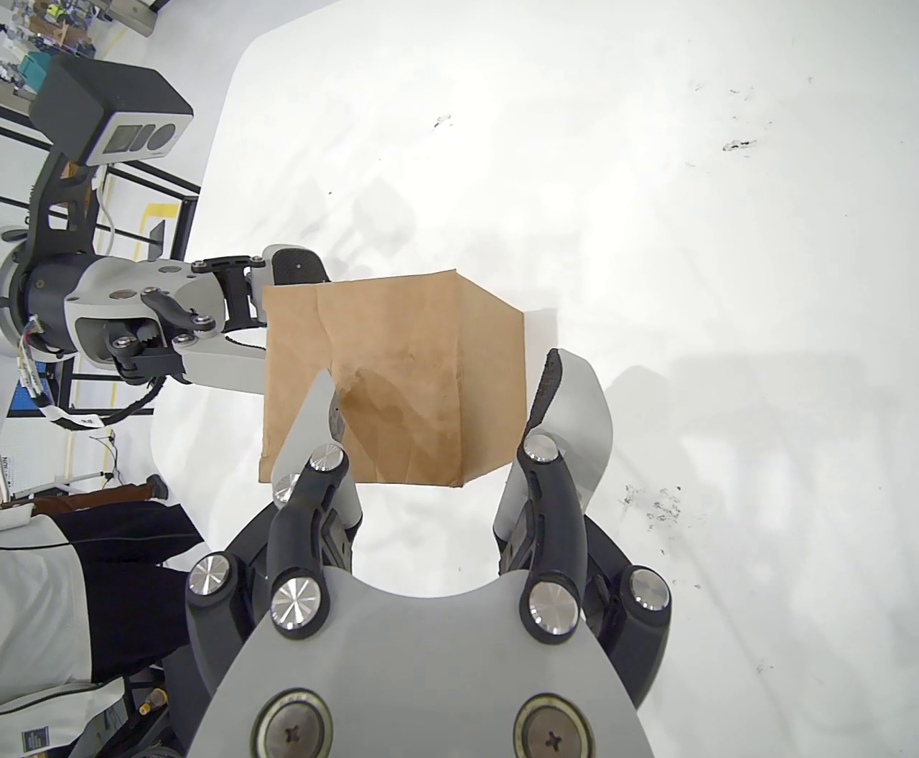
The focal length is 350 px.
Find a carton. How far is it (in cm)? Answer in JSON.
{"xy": [402, 359], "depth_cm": 12.0}
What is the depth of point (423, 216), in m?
0.240
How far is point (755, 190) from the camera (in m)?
0.137
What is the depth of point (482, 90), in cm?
21.7
